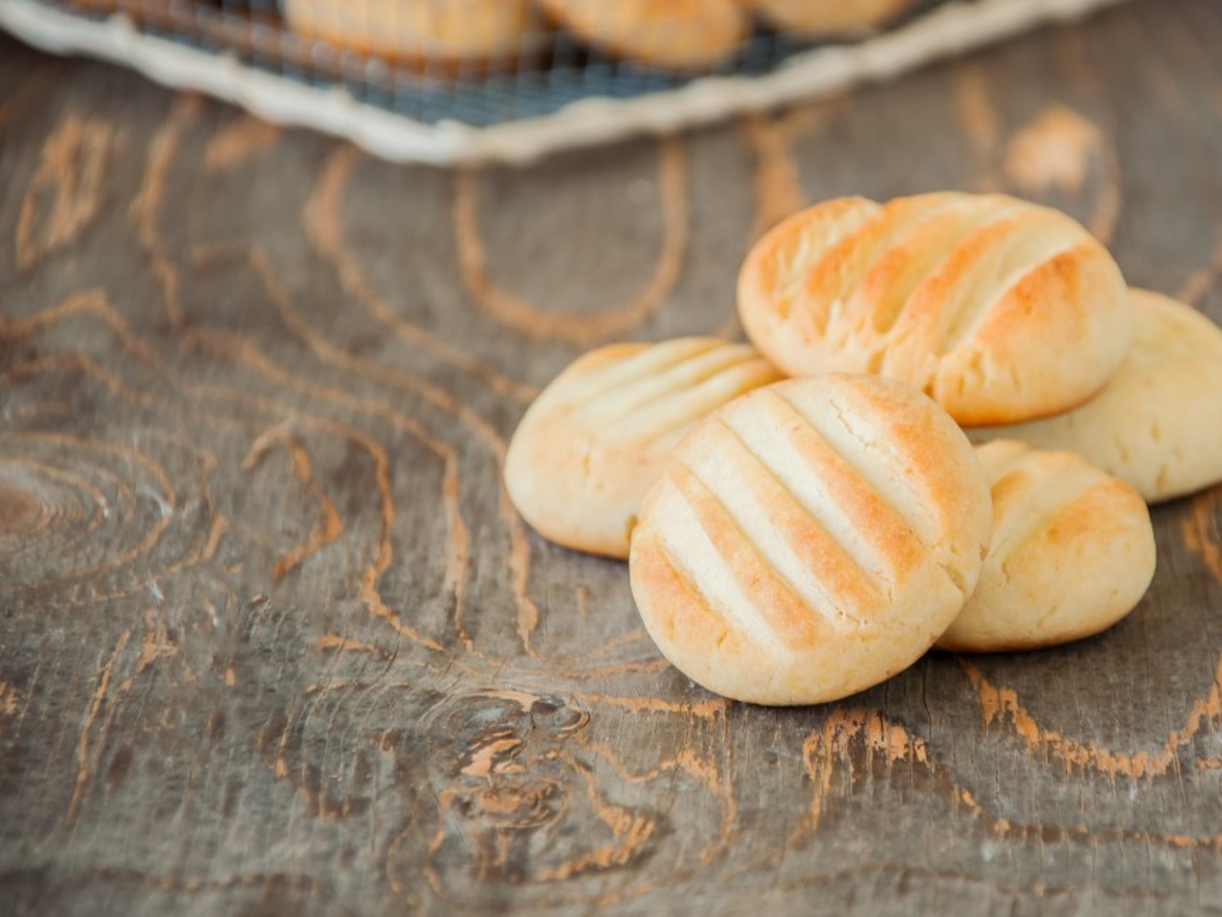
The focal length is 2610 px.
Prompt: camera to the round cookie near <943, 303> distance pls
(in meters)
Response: 0.422

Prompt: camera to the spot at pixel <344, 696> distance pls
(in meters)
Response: 0.403

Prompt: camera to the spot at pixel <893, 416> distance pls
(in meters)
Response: 0.395

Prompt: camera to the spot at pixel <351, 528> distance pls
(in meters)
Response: 0.446

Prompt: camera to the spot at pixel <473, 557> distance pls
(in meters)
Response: 0.438

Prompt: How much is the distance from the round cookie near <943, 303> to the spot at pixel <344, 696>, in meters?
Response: 0.113

